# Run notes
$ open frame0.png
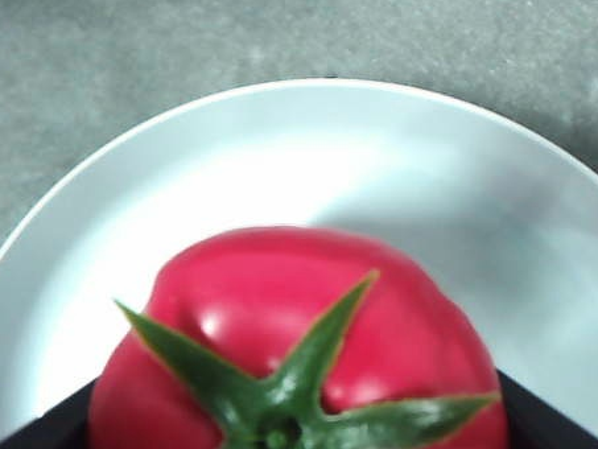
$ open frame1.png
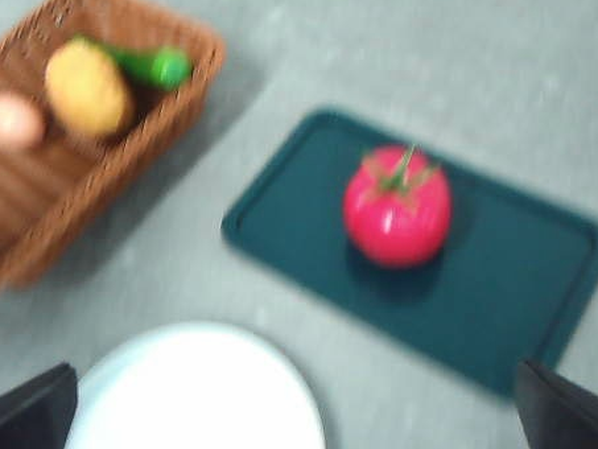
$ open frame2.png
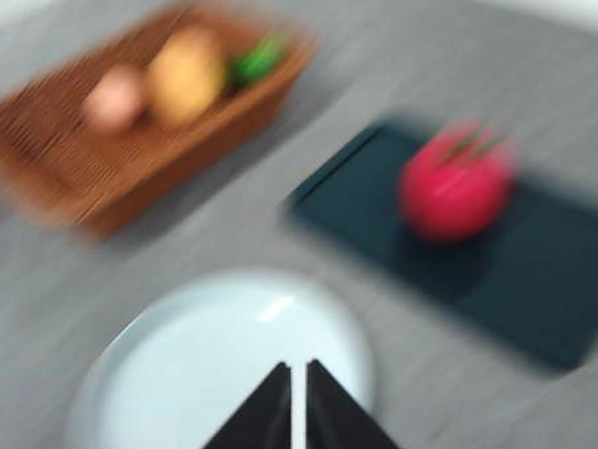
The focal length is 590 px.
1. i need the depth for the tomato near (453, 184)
roughly 437 millimeters
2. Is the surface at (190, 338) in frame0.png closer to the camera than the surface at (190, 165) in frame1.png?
yes
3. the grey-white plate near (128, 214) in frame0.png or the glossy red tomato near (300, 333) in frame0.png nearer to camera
the glossy red tomato
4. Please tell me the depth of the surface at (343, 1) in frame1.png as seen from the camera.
roughly 604 millimeters
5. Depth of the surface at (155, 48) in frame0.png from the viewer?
roughly 166 millimeters
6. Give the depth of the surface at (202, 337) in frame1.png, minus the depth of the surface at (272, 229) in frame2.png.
-86 millimeters
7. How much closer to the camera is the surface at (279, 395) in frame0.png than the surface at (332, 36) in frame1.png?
502 millimeters
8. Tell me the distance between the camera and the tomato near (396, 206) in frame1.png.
roughly 400 millimeters
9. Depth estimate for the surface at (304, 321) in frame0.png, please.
roughly 85 millimeters
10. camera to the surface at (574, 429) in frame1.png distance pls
roughly 99 millimeters
